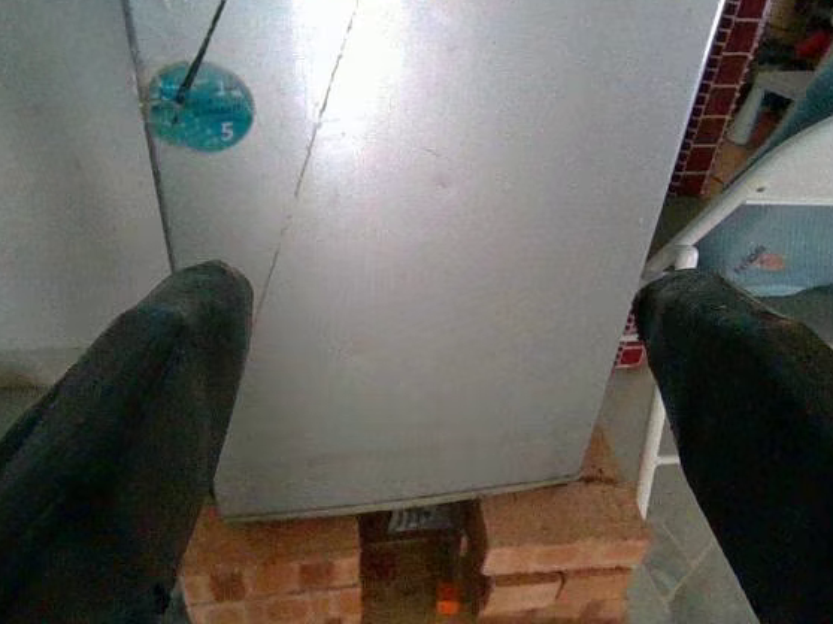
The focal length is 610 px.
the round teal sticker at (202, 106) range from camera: 46cm.
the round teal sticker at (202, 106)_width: 8cm.
